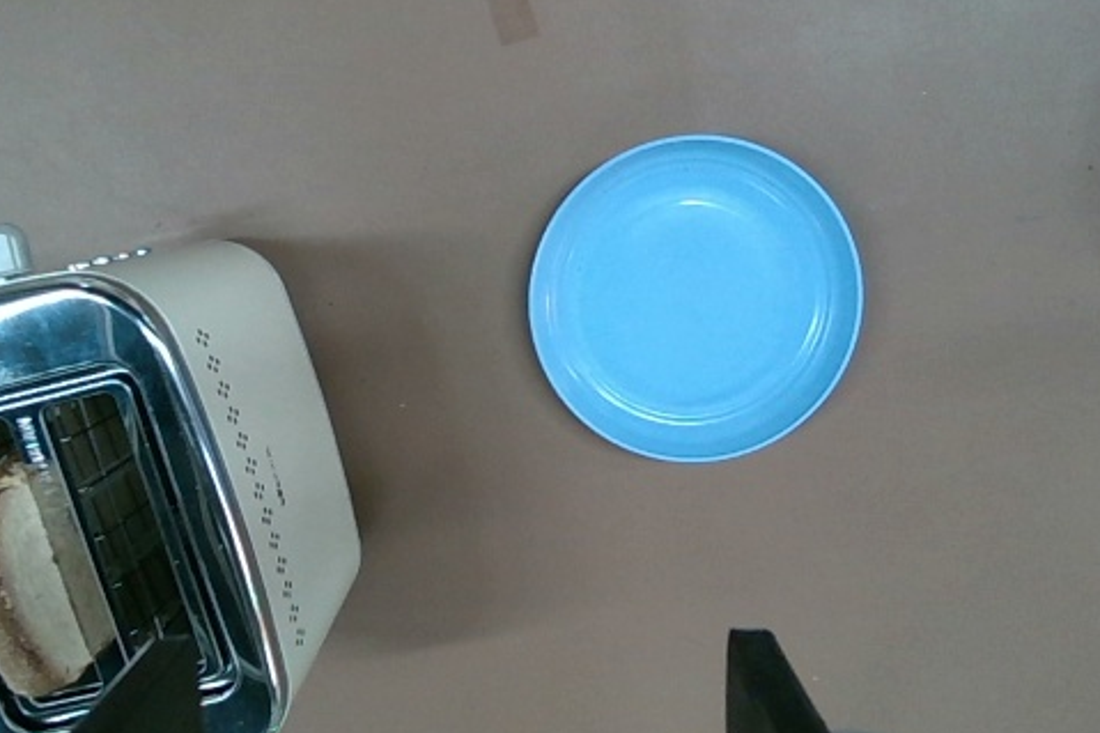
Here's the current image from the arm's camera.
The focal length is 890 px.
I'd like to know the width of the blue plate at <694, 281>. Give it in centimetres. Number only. 20.1
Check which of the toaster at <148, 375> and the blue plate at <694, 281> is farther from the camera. blue plate
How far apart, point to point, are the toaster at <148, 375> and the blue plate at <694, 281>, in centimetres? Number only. 31.6
